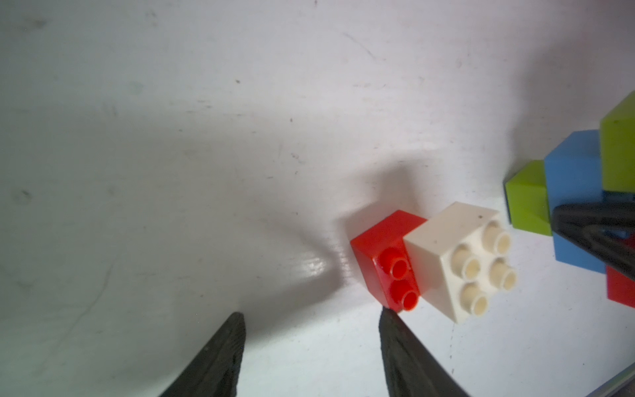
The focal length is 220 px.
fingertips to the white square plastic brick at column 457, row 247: 0.062 m
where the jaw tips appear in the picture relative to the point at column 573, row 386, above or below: Above
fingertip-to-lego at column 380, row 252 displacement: 0.026 m to the right; 0.030 m up; 0.006 m forward
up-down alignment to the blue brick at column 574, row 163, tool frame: 0.056 m up
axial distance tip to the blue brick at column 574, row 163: 0.029 m
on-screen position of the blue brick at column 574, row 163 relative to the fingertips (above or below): Above
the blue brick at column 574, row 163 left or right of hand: Right
